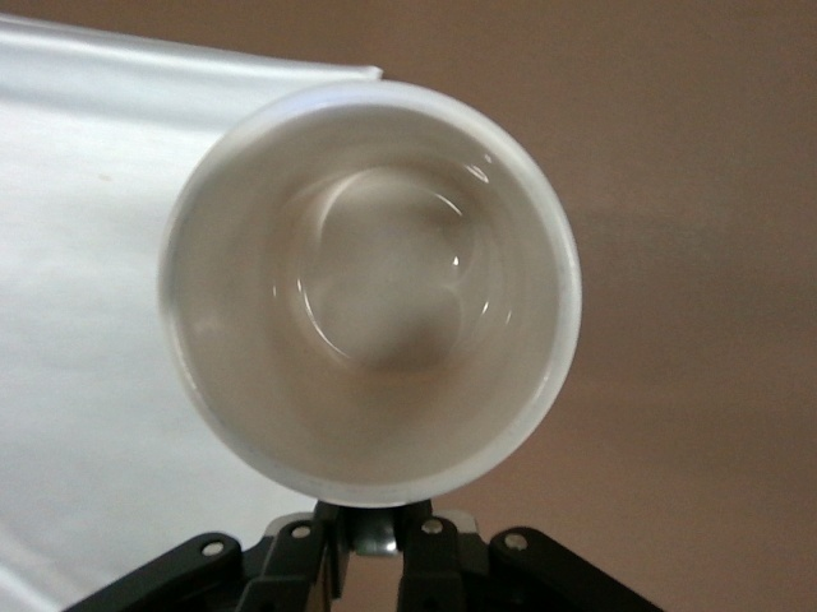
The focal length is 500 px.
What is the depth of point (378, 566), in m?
0.292
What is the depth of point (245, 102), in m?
0.253
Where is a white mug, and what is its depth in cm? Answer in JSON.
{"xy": [370, 286], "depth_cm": 19.3}
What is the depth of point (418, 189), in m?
0.182
